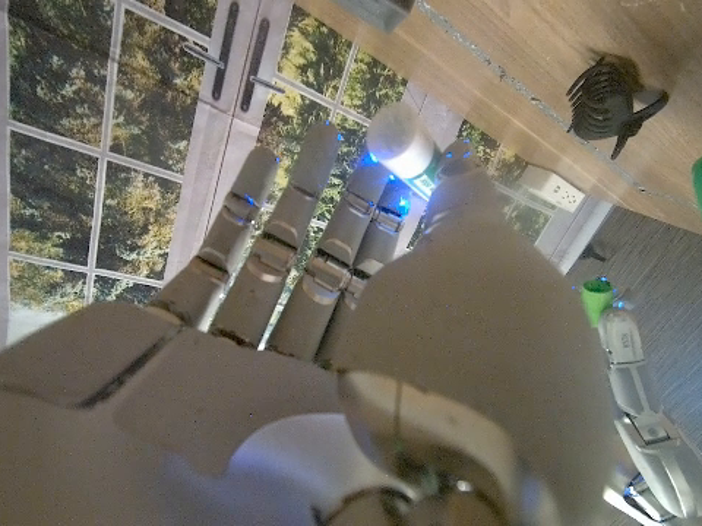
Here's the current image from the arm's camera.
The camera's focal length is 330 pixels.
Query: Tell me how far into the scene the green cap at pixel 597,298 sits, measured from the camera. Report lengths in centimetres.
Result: 22 centimetres
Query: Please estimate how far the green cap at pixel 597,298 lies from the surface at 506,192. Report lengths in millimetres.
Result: 643 millimetres
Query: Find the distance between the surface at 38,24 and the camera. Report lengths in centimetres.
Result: 41 centimetres
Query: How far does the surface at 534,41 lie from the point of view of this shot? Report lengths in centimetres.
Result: 28 centimetres
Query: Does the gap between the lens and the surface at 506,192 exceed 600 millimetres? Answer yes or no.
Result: yes
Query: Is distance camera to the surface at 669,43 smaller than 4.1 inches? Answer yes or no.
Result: no
